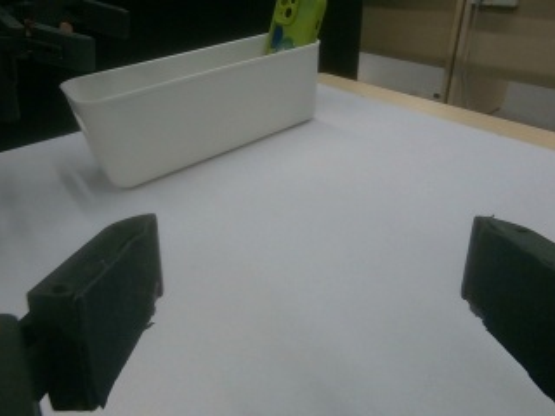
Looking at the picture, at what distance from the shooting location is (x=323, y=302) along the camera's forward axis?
246mm

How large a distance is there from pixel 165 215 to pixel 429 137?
299 millimetres

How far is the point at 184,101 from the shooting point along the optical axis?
14.26 inches

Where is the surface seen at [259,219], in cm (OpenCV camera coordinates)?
(-1.6, 1.0, 32.3)

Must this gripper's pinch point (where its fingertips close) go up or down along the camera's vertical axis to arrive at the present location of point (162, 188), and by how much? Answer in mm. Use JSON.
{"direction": "up", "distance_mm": 26}

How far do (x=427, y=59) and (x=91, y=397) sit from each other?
1972 mm

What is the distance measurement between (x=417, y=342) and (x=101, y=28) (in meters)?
0.373

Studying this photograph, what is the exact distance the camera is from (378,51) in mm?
1920

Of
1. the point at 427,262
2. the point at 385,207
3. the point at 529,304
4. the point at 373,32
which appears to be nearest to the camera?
the point at 529,304

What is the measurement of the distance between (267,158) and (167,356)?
0.242 m

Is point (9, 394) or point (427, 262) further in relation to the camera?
point (427, 262)

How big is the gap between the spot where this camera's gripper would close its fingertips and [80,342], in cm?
6.6

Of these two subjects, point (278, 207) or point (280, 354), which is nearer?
point (280, 354)

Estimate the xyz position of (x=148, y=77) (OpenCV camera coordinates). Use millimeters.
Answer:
(-145, -147, 421)

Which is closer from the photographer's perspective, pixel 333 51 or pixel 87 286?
pixel 87 286

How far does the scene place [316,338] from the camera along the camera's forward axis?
0.736 feet

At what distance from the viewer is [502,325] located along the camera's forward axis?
8.2 centimetres

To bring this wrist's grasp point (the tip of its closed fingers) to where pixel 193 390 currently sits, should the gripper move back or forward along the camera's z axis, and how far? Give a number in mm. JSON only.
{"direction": "forward", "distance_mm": 90}

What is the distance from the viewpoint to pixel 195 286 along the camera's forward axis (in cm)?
26.4

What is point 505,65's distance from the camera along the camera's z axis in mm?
1516

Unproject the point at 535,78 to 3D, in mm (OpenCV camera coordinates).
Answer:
(1006, -505, 1461)

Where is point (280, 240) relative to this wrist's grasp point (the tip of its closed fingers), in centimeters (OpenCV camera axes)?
(-0.7, 1.9, 18.7)

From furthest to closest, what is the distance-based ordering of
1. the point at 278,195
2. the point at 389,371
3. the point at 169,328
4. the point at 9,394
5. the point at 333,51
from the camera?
the point at 333,51, the point at 278,195, the point at 169,328, the point at 389,371, the point at 9,394

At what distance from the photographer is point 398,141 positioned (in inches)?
16.67

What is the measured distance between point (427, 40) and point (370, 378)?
72.47 inches

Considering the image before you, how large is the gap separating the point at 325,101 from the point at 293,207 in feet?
0.841

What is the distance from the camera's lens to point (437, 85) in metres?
2.399
